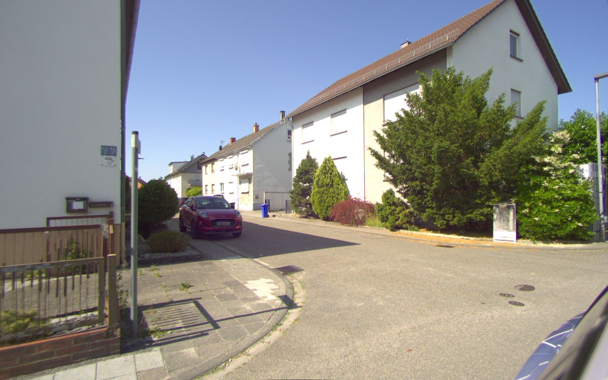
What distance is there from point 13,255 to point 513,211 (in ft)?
40.8

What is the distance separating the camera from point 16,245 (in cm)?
576

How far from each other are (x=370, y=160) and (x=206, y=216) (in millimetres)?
9444

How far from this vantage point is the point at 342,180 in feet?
59.7

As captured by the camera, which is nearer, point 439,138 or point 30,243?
point 30,243

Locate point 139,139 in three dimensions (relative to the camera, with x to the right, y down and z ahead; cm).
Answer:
(-184, -51, 360)

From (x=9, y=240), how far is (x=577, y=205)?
44.5 feet

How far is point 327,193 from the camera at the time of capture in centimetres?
1747

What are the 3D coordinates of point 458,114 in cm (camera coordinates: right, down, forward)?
(480, -210, 955)

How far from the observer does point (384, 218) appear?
13732 mm

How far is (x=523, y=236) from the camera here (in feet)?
32.3

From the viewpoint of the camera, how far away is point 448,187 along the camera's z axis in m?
10.5

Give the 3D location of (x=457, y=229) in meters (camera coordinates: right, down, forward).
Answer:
(5.72, 1.49, 11.39)

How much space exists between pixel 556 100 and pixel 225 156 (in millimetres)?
31603

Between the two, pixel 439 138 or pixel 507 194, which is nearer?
pixel 439 138

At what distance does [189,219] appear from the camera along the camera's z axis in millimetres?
12351

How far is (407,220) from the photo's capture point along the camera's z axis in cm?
1270

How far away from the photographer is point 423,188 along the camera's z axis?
1161cm

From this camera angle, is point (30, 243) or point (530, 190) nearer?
point (30, 243)

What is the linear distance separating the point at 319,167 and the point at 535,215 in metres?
10.8

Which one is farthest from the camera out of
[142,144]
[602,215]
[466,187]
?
[466,187]

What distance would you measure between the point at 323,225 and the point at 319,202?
2.29 m

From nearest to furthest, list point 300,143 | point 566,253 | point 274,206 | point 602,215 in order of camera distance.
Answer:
point 566,253
point 602,215
point 300,143
point 274,206
